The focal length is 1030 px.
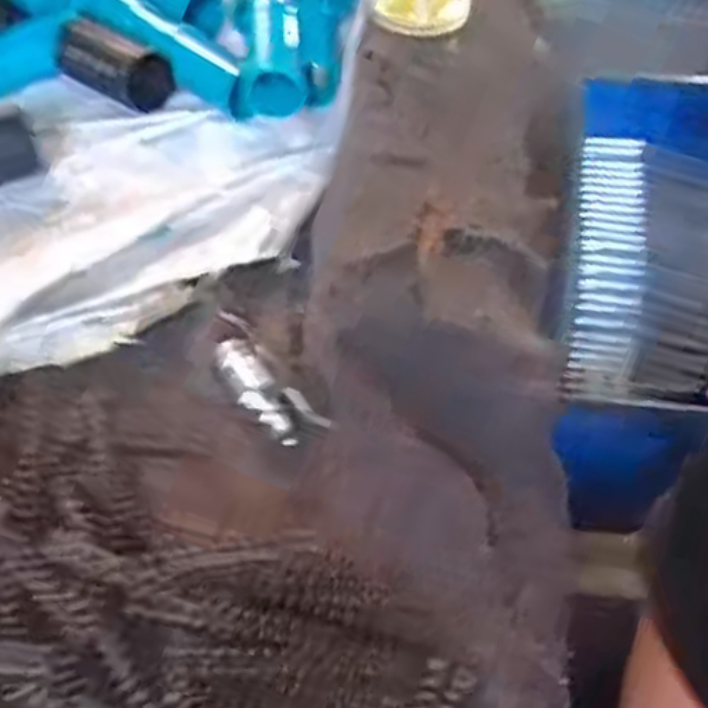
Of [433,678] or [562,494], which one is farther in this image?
[562,494]

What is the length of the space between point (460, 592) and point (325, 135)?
306mm

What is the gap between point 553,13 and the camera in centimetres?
212.3

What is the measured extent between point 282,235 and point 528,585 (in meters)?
0.222

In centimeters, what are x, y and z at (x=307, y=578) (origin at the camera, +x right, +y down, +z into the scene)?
(-1.7, 8.3, 37.6)

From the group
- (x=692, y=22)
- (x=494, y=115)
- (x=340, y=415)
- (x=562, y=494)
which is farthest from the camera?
(x=692, y=22)

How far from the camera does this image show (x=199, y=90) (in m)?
0.601

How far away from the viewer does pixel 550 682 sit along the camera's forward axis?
34.9 centimetres

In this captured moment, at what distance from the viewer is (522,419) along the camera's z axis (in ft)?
1.321

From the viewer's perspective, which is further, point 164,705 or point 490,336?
point 490,336

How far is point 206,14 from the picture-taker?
0.654 metres

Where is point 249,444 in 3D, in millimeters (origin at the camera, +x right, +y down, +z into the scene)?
(-42, 38, 426)

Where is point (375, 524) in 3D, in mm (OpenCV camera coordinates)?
(8, 65, 388)

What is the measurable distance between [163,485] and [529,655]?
15.8cm

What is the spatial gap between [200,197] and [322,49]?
0.137 meters

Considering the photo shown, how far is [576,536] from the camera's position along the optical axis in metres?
0.368

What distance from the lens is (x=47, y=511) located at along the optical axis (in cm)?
38.6

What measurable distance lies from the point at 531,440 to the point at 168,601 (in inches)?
5.81

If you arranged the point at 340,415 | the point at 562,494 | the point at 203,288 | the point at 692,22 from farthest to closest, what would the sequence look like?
the point at 692,22, the point at 203,288, the point at 340,415, the point at 562,494

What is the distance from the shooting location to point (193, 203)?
537 millimetres

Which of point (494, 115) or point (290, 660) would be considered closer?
point (290, 660)

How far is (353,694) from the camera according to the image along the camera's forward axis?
34.7cm

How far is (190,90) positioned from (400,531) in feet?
1.051
